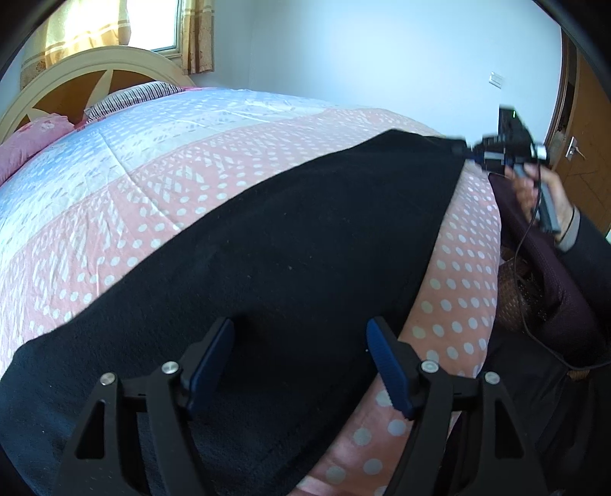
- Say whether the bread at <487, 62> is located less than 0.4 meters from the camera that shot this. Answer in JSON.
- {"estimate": null}
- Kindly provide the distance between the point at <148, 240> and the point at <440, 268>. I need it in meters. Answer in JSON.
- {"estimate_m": 0.245}
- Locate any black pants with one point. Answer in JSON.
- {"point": [290, 244]}
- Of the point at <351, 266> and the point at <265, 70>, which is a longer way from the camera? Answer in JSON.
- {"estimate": "point at <265, 70>"}
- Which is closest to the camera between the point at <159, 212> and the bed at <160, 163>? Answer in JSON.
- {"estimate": "point at <159, 212>"}
